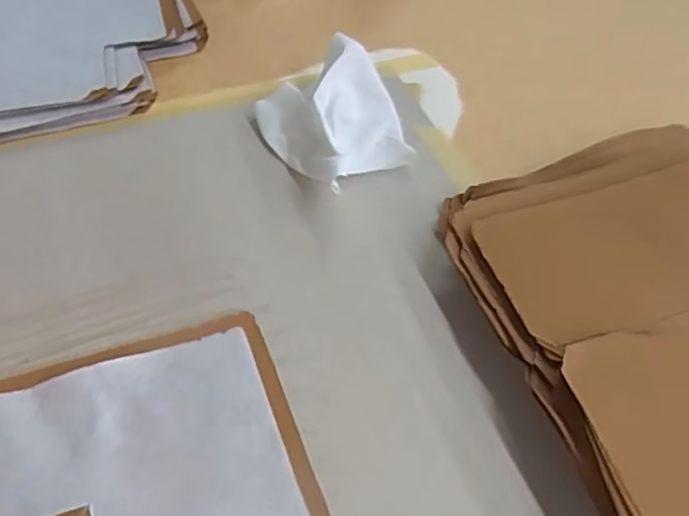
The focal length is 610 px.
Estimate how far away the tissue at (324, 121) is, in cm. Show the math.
Edges: (334, 35), (400, 167)
Physical size ≈ 9.3 cm
Apparent size = √((400 − 334)² + (167 − 35)²) = 148 px
Depth = focal length × physical size ÷ apparent size = 610 × 9.3 ÷ 148 = 38.3 cm
